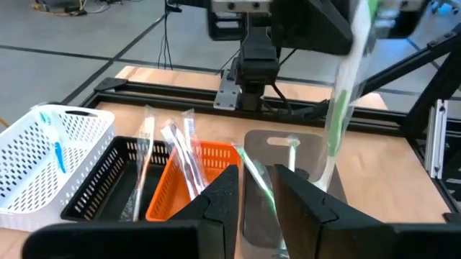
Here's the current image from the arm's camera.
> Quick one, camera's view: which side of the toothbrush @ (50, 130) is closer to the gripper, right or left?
right
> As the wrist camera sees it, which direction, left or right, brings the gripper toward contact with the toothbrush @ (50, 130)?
left
